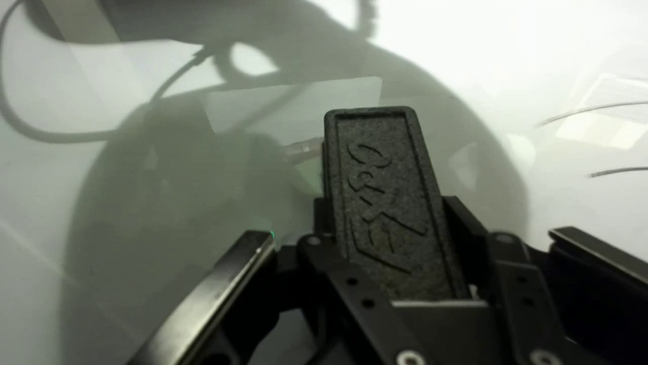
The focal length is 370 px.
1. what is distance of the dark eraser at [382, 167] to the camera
169 mm
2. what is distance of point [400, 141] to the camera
179 mm
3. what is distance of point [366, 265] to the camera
139 mm
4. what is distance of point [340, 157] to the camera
173 mm
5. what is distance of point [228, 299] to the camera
93 mm
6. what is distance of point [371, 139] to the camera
180 mm
